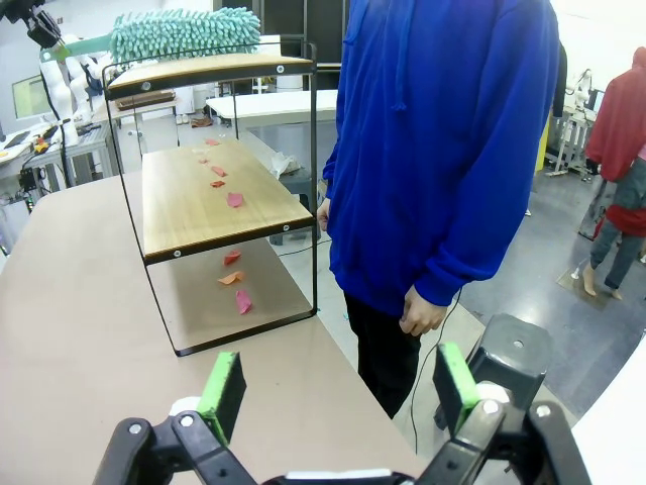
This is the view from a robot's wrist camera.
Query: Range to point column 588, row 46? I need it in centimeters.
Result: 330.4 centimeters
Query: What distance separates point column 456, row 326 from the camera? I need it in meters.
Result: 1.670 meters
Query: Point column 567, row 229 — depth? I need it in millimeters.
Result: 2515 millimeters
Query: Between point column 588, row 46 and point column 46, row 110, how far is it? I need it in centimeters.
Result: 603.0 centimeters
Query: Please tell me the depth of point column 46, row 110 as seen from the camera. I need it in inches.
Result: 84.0 inches
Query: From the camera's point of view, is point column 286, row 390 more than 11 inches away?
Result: yep
